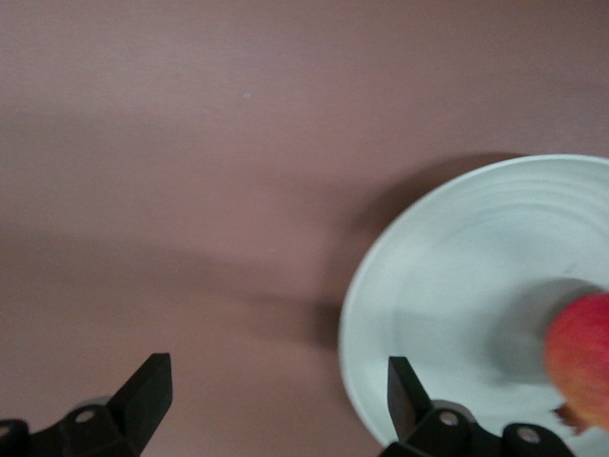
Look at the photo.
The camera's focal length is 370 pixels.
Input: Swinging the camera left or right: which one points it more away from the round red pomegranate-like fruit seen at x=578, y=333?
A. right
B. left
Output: B.
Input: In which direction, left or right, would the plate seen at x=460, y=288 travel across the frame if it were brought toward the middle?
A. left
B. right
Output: A.
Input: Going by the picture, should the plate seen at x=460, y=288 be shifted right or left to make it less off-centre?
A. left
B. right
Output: A.
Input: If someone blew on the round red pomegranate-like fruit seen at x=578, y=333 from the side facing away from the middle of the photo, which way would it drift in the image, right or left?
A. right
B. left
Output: B.
